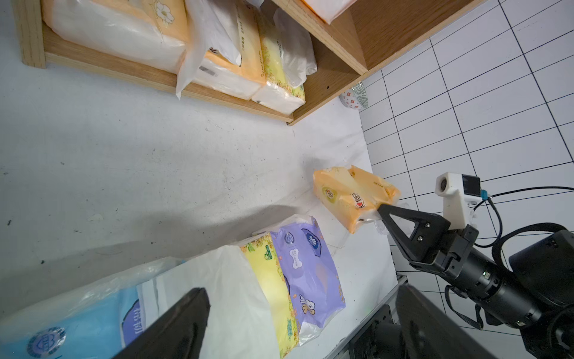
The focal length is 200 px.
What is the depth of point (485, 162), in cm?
55.7
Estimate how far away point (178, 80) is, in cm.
22.4
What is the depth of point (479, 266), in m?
0.240
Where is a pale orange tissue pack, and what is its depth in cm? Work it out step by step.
Pixel: (351, 191)
Endpoints: (333, 167), (378, 215)
Size in the image = sqrt((378 - 333)**2 + (215 - 167)**2) = 66 px
Physical size ~ 10.2 cm
Depth = focal length * physical size / size in the image = 200 * 10.2 / 66 = 30.9 cm
